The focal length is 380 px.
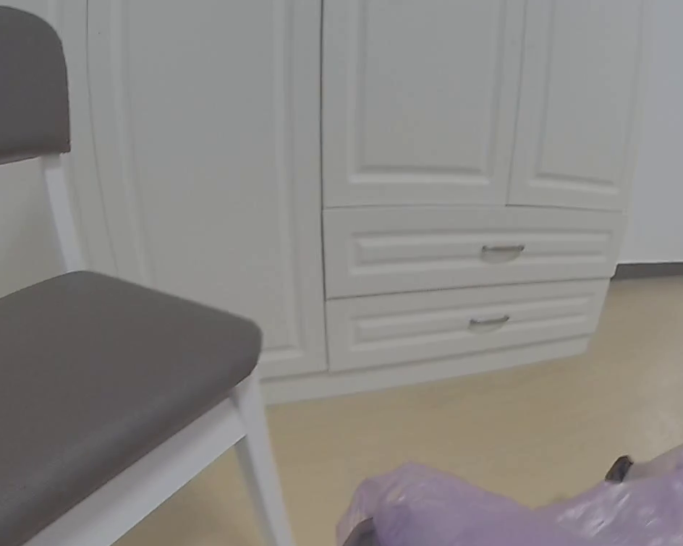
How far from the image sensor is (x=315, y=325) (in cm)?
79.2

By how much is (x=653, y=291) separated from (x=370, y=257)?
5.381 feet

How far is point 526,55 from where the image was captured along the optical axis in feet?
2.18

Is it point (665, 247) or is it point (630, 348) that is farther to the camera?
point (665, 247)

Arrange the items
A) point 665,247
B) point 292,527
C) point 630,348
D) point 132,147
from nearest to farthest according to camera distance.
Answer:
point 292,527 → point 132,147 → point 630,348 → point 665,247

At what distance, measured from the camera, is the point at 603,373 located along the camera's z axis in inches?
34.95

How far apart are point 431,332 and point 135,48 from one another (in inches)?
32.26

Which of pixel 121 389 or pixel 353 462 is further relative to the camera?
pixel 353 462

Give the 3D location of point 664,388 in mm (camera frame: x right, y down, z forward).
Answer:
(915, 303, 791)

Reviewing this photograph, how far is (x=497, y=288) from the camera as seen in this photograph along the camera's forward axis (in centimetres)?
83.8

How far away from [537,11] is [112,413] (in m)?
0.93

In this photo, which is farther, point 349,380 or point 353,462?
point 349,380

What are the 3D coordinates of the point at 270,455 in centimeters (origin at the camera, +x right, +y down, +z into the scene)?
(-7.0, 16.8, 32.3)

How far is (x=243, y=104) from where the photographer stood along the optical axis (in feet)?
2.06

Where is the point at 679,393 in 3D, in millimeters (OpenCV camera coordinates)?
(956, 312, 765)

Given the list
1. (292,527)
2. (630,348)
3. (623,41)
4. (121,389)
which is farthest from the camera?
(630,348)

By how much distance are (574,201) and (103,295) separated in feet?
3.05

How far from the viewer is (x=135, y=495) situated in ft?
0.69

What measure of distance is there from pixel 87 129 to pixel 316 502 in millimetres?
769

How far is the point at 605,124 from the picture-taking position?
740mm

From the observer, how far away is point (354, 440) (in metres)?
0.73

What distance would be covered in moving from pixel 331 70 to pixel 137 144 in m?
0.36

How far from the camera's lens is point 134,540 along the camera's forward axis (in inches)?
19.79
